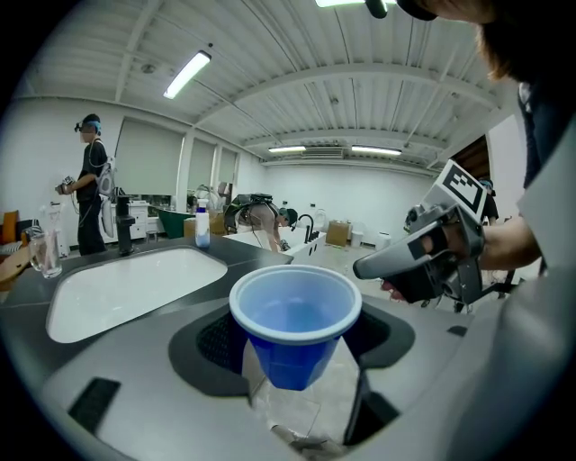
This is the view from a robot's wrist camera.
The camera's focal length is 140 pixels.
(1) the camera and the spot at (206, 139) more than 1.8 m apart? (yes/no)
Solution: yes
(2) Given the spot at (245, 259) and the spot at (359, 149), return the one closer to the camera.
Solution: the spot at (245, 259)
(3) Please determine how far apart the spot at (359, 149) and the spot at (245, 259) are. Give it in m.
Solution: approximately 3.60 m
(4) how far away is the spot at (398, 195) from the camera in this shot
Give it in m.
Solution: approximately 3.49 m
